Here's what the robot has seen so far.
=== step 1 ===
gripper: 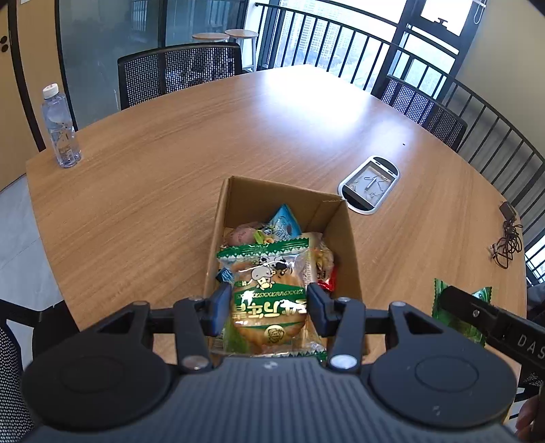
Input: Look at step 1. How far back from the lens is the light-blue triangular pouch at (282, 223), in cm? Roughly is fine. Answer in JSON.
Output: {"value_cm": 32}
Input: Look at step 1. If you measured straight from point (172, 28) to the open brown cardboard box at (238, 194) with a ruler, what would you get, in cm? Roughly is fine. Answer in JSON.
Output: {"value_cm": 201}
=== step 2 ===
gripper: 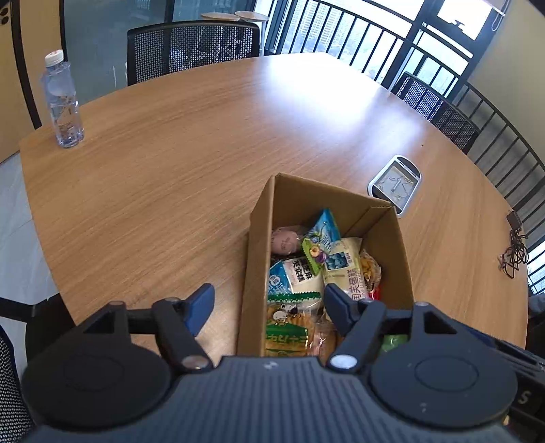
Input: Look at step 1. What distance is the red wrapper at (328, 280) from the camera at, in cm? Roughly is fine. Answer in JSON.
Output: {"value_cm": 29}
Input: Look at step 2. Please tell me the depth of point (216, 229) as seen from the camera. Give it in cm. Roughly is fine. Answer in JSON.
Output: {"value_cm": 32}
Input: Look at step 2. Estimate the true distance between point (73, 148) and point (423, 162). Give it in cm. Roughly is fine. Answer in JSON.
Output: {"value_cm": 80}
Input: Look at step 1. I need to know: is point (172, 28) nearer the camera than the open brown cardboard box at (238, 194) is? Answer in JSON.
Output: {"value": false}
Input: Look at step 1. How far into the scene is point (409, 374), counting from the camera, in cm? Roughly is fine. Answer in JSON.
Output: {"value_cm": 5}
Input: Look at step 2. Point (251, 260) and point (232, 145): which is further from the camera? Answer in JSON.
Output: {"value": "point (232, 145)"}
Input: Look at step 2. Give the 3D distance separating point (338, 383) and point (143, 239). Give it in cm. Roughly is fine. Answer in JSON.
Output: {"value_cm": 29}
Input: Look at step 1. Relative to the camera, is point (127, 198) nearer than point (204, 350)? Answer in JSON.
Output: {"value": false}
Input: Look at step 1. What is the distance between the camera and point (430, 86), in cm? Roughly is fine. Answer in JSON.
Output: {"value_cm": 124}
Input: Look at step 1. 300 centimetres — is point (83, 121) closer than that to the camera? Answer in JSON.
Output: {"value": true}
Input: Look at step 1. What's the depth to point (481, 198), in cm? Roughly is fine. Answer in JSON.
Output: {"value_cm": 62}
